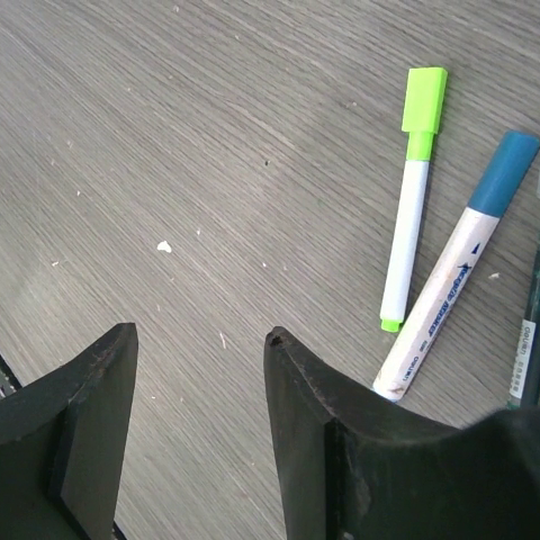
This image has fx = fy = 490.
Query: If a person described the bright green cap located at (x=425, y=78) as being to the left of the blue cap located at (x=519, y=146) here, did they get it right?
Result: Yes.
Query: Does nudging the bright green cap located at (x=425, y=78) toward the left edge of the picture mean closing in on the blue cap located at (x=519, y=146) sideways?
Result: No.
